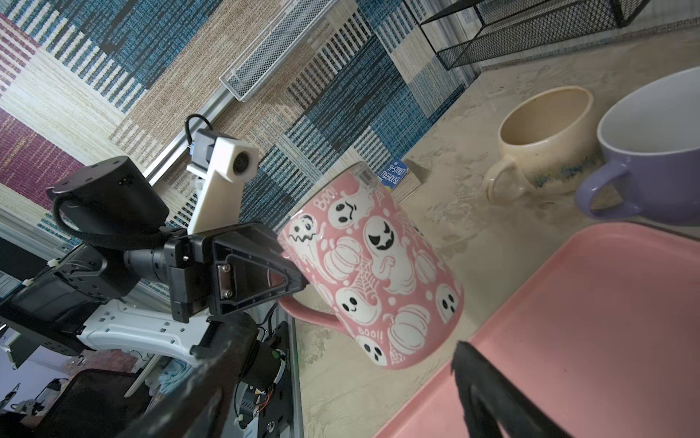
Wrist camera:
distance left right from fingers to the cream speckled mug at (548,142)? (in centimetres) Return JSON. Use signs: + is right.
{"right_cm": 20.3}

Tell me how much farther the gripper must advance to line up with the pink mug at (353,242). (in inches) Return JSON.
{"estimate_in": 2.6}

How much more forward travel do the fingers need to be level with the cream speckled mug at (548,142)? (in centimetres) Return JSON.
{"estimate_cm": 18.4}

